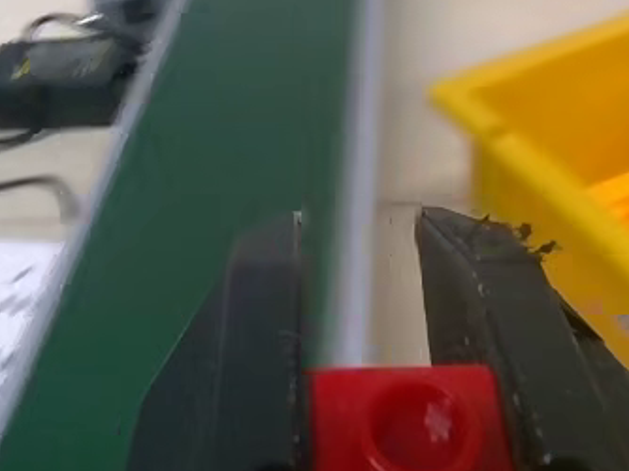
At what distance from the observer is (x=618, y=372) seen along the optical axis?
2.86 inches

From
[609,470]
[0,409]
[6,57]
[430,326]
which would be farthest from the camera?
[6,57]

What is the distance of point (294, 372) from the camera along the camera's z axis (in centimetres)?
7.0

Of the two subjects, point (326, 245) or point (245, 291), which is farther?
point (326, 245)

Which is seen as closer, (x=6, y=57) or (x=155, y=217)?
(x=155, y=217)

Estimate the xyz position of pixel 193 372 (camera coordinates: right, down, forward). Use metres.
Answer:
(-0.012, 0.013, 0.072)

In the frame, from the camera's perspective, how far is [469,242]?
87 mm

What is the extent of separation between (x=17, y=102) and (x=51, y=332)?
248 millimetres

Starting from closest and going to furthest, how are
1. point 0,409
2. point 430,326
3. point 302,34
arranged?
point 430,326, point 0,409, point 302,34

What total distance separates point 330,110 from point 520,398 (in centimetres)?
22.9

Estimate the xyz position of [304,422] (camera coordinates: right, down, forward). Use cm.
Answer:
(-0.1, 1.6, 6.7)

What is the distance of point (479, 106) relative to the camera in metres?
0.256

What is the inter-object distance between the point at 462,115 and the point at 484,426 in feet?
0.652

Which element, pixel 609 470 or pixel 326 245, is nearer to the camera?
pixel 609 470

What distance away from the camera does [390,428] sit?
6.9 cm

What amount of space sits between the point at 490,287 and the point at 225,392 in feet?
0.097

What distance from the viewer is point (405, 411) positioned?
0.069 m

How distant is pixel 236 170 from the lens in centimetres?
27.2

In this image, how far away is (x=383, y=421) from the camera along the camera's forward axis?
2.69 inches

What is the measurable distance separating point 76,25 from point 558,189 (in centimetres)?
42.8

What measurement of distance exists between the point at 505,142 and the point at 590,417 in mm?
184

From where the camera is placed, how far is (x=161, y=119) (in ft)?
0.996

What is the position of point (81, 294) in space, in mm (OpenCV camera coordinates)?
(-75, 19, 243)
